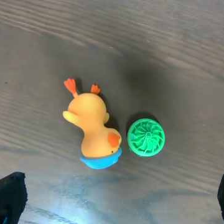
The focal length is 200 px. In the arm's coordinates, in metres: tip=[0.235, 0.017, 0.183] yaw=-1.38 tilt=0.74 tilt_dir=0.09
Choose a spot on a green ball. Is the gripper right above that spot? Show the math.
Green ball: pixel (146, 137)
Where the gripper would land: (104, 175)
Gap right in the picture ≈ 0.053 m
Gap up in the picture ≈ 0.051 m
Picture right, in the arm's axes = (cos(yaw), sin(yaw)) = (cos(-1.38), sin(-1.38)) = (0.190, -0.982)
Picture up, in the arm's axes = (-sin(yaw), cos(yaw)) = (0.982, 0.190)
Move = gap right × picture right + gap up × picture up = 0.053 × (0.190, -0.982) + 0.051 × (0.982, 0.190) = (0.060, -0.042) m
Target = tip + move = (0.235, 0.017) + (0.060, -0.042) = (0.295, -0.025) m
Distance to move = √(0.060² + (-0.042)²) = 0.073 m
Lined up (within 0.02 m)? 0.073 ≥ 0.02, so no
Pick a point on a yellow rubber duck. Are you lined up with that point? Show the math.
Yellow rubber duck: pixel (94, 132)
Where the gripper would land: (104, 175)
Gap right in the picture ≈ -0.016 m
Gap up in the picture ≈ 0.052 m
Picture right, in the arm's axes = (cos(yaw), sin(yaw)) = (cos(-1.38), sin(-1.38)) = (0.190, -0.982)
Picture up, in the arm's axes = (-sin(yaw), cos(yaw)) = (0.982, 0.190)
Move = gap right × picture right + gap up × picture up = -0.016 × (0.190, -0.982) + 0.052 × (0.982, 0.190) = (0.048, 0.026) m
Target = tip + move = (0.235, 0.017) + (0.048, 0.026) = (0.283, 0.043) m
Distance to move = √(0.048² + 0.026²) = 0.055 m
Lined up (within 0.02 m)? 0.055 ≥ 0.02, so no
